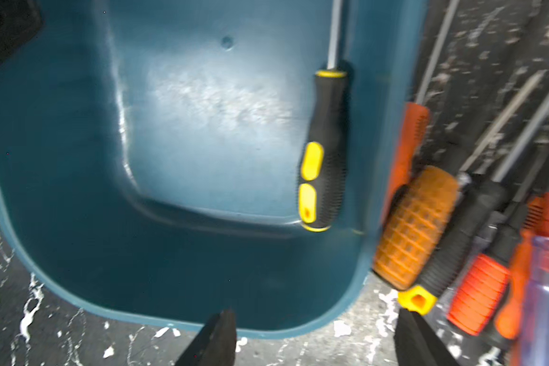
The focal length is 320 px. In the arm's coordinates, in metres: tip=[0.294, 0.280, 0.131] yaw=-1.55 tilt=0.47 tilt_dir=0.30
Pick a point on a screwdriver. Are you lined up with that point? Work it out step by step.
Screwdriver: pixel (322, 165)
Where the gripper would land: (339, 246)
Gap right in the image ≈ -0.010 m
Gap up in the image ≈ 0.040 m
Image right, in the arm's axes = (cos(yaw), sin(yaw)) = (cos(-1.55), sin(-1.55)) = (0.021, -1.000)
Image up, in the arm's axes = (-sin(yaw), cos(yaw)) = (1.000, 0.021)
Move = gap right × image right + gap up × image up = -0.010 × (0.021, -1.000) + 0.040 × (1.000, 0.021) = (0.040, 0.011) m
Target = tip + move = (0.294, 0.280) + (0.040, 0.011) = (0.334, 0.291) m
Distance to move = √(0.040² + 0.011²) = 0.041 m
Lined up (within 0.02 m)? 0.041 ≥ 0.02, so no
